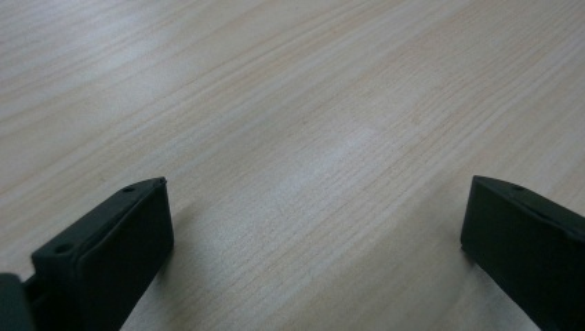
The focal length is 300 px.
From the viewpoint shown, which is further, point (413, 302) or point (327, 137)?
point (327, 137)

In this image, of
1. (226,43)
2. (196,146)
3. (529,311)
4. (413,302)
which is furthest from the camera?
(226,43)

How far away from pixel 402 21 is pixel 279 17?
6.1 cm

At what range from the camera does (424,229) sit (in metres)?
0.106

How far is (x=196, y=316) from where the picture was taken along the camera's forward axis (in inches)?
3.60

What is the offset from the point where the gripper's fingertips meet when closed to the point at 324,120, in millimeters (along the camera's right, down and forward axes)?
(4, -26, 10)

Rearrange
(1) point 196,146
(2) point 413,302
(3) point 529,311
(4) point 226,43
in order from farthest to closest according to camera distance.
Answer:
(4) point 226,43 > (1) point 196,146 > (2) point 413,302 > (3) point 529,311

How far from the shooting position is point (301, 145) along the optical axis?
4.64 inches

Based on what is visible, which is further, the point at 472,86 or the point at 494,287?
the point at 472,86

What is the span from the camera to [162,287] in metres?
0.095

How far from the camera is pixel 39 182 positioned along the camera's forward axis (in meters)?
0.107

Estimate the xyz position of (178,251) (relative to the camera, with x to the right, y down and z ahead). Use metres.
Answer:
(-0.038, 0.029, 0.099)

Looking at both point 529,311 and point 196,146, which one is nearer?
point 529,311

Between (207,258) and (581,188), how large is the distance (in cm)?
14.2

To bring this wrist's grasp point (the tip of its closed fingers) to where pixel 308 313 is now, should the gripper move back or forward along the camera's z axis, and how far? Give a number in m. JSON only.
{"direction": "back", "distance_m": 0.020}

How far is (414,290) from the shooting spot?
97 millimetres

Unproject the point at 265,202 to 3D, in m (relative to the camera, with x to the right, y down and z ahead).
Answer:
(-0.010, 0.013, 0.108)

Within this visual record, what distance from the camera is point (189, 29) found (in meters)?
0.143

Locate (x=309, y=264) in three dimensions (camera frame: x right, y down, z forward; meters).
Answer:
(0.006, 0.033, 0.099)

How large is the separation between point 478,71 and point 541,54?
0.035 metres

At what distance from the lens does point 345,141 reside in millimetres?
120

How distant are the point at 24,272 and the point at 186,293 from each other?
1.97 inches

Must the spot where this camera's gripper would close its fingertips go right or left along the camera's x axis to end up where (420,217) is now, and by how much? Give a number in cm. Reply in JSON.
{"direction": "right", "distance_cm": 3.6}

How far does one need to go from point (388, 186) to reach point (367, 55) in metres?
0.065

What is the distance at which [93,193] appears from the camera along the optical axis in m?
0.107

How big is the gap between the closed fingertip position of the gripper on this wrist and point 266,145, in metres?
0.025
